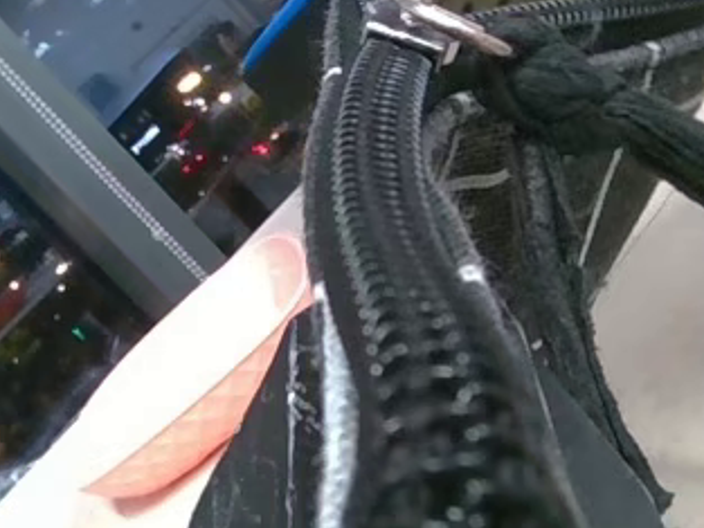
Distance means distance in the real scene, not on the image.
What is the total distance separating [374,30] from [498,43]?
0.014 m

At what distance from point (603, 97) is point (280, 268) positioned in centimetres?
34.6

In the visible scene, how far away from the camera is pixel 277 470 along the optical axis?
0.222 ft

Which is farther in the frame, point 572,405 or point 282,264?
point 282,264

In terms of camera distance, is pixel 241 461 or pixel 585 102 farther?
pixel 585 102

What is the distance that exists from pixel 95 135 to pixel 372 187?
0.816 metres

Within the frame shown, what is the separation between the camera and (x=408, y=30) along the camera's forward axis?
93mm

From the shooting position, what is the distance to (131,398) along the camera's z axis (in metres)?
0.518

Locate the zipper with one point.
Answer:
[405,401]

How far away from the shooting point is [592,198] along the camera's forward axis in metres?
0.126

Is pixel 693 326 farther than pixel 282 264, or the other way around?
pixel 282 264

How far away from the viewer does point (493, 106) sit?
3.93 inches

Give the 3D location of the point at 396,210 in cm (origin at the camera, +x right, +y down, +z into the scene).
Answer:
(0.3, -0.4, 6.8)

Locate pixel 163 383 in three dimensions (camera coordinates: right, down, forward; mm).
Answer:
(-105, 67, 488)

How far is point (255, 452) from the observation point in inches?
2.72

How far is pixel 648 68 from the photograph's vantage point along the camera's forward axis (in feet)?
0.385

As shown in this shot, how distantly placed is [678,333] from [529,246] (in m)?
0.122

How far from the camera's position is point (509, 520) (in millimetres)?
67
